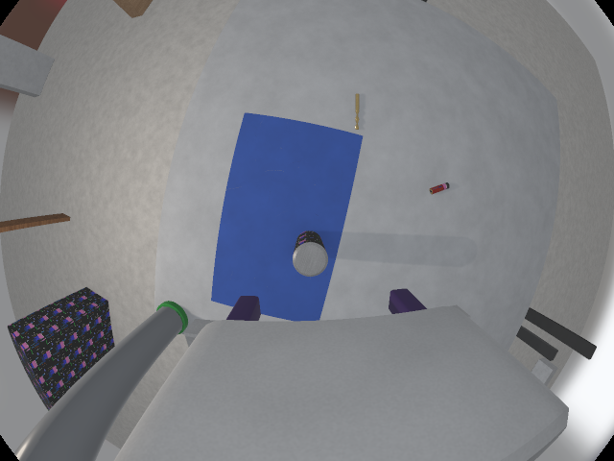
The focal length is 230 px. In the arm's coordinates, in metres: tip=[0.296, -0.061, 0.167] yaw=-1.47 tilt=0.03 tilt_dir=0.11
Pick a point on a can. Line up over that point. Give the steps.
Can: pixel (310, 254)
Going straight down, the gripper lands at: (314, 242)
Offset right in the image ≈ -0.006 m
Offset up in the image ≈ -0.018 m
Image right, in the arm's axes = (cos(yaw), sin(yaw)) = (cos(-1.47), sin(-1.47)) = (0.101, -0.995)
Image up, in the arm's axes = (-sin(yaw), cos(yaw)) = (0.995, 0.101)
Move = offset right × image right + offset up × image up = -0.006 × (0.101, -0.995) + (-0.018) × (0.995, 0.101) = (-0.019, 0.004) m
New position = tip + move = (0.296, -0.061) + (-0.019, 0.004) = (0.277, -0.057) m
Length of the move = √((-0.019)² + 0.004²) = 0.019 m
Lined up already (within 0.02 m)? 0.019 < 0.02, so yes
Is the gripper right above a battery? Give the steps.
Battery: pixel (439, 188)
Going straight down, the gripper lands at: (314, 242)
Offset right in the image ≈ 0.284 m
Offset up in the image ≈ 0.086 m
Image right, in the arm's axes = (cos(yaw), sin(yaw)) = (cos(-1.47), sin(-1.47)) = (0.101, -0.995)
Image up, in the arm's axes = (-sin(yaw), cos(yaw)) = (0.995, 0.101)
Move = offset right × image right + offset up × image up = 0.284 × (0.101, -0.995) + 0.086 × (0.995, 0.101) = (0.114, -0.274) m
New position = tip + move = (0.296, -0.061) + (0.114, -0.274) = (0.410, -0.335) m
Length of the move = √(0.114² + (-0.274)²) = 0.297 m
Lined up (within 0.02 m)? 0.297 ≥ 0.02, so no
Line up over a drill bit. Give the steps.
Drill bit: pixel (357, 111)
Going straight down, the gripper lands at: (314, 242)
Offset right in the image ≈ 0.102 m
Offset up in the image ≈ 0.246 m
Image right, in the arm's axes = (cos(yaw), sin(yaw)) = (cos(-1.47), sin(-1.47)) = (0.101, -0.995)
Image up, in the arm's axes = (-sin(yaw), cos(yaw)) = (0.995, 0.101)
Move = offset right × image right + offset up × image up = 0.102 × (0.101, -0.995) + 0.246 × (0.995, 0.101) = (0.255, -0.077) m
New position = tip + move = (0.296, -0.061) + (0.255, -0.077) = (0.551, -0.138) m
Length of the move = √(0.255² + (-0.077)²) = 0.266 m
Lined up already (within 0.02 m)? 0.266 ≥ 0.02, so no
